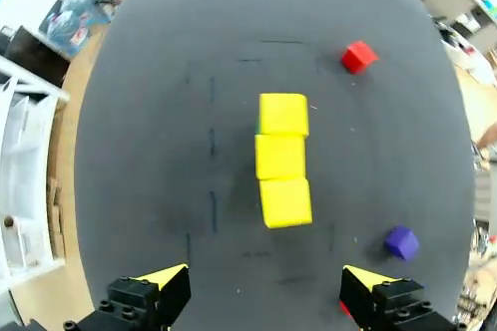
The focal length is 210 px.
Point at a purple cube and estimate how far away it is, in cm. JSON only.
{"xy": [401, 242], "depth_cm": 20.8}
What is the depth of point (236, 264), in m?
0.23
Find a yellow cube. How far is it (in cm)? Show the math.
Position in the image: (286, 206)
Opposite edges: (261, 205), (309, 200)
Span in the image = √((309 − 261)² + (205 − 200)²) = 48 px
Physical span ≈ 3.2 cm
Depth = focal length × physical span / span in the image = 210 × 3.2 / 48 = 14.0 cm
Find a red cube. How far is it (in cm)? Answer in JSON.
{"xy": [359, 55], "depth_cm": 20.0}
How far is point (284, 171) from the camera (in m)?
0.14
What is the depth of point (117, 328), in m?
0.04
